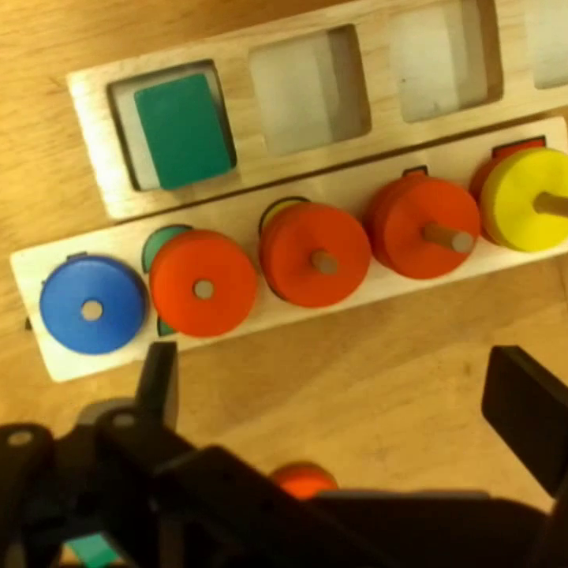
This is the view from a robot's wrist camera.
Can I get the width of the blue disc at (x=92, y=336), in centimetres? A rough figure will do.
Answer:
4 cm
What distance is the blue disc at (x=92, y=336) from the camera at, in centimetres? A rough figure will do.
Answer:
21 cm
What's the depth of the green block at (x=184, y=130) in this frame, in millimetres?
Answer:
184 mm
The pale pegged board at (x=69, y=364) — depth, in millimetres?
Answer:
225 mm
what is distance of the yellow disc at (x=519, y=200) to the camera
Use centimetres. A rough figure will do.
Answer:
20 cm
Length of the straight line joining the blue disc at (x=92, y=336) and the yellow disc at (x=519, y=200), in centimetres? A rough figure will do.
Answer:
16 cm
